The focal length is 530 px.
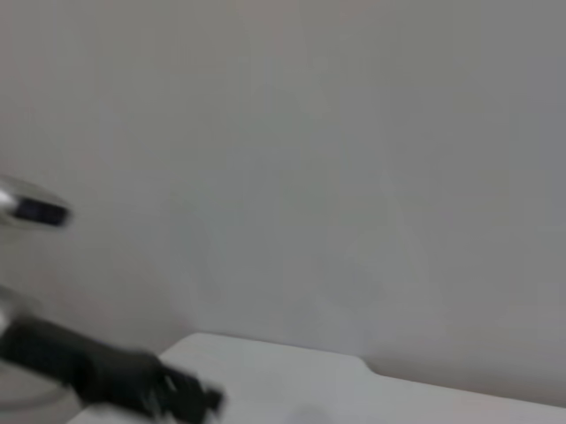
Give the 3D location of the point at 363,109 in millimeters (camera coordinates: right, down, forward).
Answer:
(70, -98, 503)

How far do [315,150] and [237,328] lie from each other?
33.4 centimetres

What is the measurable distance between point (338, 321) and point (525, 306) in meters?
0.22

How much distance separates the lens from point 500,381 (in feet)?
1.72

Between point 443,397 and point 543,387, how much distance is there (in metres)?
0.09

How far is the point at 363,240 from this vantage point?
55.6cm

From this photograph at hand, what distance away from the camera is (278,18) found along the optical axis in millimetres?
524

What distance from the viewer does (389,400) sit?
544 millimetres

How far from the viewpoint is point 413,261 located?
1.732ft

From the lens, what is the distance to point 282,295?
67.4 centimetres

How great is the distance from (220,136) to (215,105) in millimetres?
36

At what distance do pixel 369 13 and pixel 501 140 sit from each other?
157mm

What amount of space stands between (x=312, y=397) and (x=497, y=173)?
31.5cm

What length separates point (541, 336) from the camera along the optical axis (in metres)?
0.48

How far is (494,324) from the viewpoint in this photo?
19.69 inches

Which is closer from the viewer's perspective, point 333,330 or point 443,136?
point 443,136

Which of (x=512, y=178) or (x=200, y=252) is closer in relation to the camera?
(x=512, y=178)

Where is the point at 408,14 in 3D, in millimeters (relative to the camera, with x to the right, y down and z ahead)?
(99, -166, 451)

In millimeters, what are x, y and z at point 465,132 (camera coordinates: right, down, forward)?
(149, -68, 455)

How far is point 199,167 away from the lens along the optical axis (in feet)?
2.20

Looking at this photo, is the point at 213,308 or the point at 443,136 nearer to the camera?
the point at 443,136
